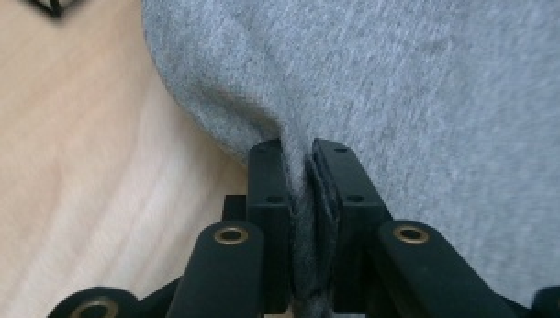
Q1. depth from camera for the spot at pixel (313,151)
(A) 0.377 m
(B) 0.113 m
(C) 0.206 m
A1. B

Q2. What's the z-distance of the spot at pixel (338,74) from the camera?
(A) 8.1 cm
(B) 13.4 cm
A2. B

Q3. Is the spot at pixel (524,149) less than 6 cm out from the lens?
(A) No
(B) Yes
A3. A

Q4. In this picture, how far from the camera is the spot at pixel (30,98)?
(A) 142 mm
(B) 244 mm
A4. A

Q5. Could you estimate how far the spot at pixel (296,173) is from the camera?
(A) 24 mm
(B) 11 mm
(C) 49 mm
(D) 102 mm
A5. D

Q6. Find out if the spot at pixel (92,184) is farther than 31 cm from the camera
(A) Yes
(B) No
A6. B

